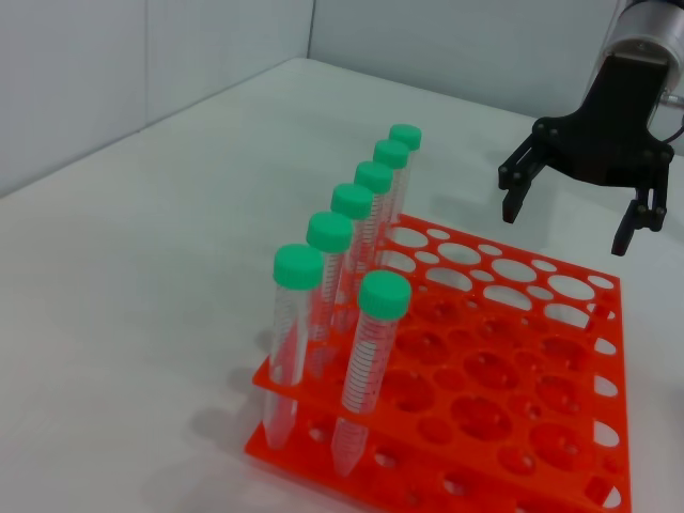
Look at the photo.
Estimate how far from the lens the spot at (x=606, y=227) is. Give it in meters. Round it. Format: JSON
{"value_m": 0.62}

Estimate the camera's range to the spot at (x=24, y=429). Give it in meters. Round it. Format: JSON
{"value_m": 0.32}

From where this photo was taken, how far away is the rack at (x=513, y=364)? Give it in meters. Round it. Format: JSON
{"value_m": 0.34}

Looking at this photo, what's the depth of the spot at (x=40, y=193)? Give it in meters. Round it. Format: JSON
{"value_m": 0.51}

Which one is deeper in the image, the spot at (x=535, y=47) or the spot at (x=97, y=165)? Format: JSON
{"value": "spot at (x=535, y=47)"}

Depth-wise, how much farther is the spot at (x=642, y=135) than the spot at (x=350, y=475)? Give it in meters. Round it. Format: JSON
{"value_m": 0.13}

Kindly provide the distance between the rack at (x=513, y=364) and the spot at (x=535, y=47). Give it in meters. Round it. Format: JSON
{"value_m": 0.63}

